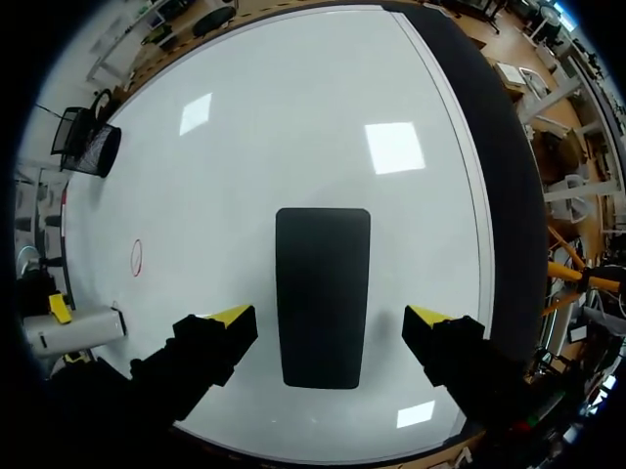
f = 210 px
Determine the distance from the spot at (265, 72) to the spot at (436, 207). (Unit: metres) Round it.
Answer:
0.19 metres
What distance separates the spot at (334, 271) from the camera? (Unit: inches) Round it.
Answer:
4 inches
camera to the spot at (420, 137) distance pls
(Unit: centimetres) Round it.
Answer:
13 centimetres
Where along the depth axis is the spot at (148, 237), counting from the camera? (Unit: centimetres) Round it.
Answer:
15 centimetres
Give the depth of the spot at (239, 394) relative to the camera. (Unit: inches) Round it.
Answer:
6 inches
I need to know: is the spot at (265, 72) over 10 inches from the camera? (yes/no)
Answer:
No
